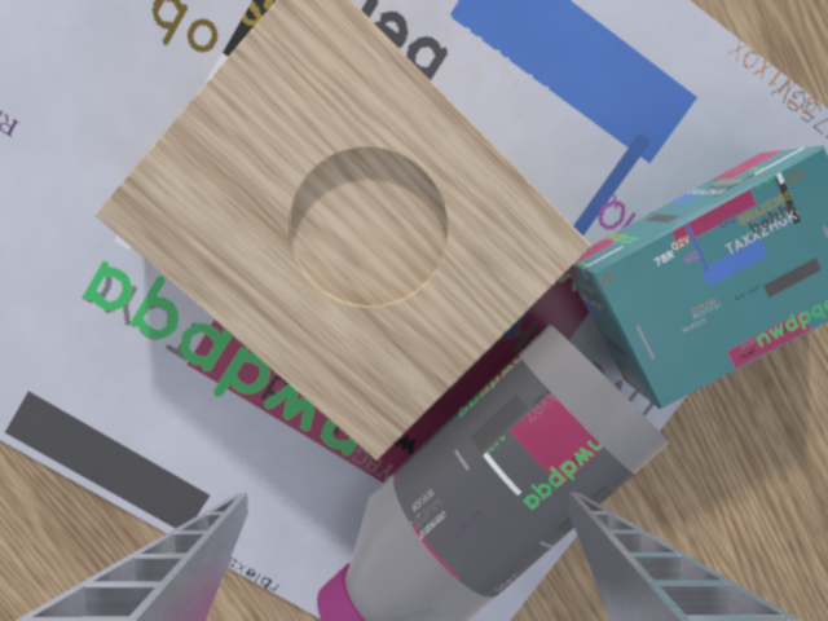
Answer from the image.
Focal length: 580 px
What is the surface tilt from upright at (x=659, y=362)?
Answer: 90°
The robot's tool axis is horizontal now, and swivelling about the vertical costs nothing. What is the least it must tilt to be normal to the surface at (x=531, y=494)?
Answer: 83°
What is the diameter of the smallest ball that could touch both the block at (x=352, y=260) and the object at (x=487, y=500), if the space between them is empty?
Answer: 0.010 m
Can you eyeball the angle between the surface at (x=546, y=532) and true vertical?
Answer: 65°
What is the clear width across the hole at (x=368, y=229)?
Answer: 0.050 m
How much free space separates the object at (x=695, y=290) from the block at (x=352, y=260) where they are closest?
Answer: 0.005 m
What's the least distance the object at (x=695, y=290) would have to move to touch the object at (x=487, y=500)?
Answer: 0.006 m
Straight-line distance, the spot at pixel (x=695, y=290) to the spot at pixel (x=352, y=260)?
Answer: 0.111 m
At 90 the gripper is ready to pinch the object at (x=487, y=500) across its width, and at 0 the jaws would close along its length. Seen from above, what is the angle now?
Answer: 45°
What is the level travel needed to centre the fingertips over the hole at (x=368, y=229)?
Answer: 0.079 m
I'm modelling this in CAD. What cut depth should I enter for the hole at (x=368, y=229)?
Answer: 0.005 m
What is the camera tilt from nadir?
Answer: 11°
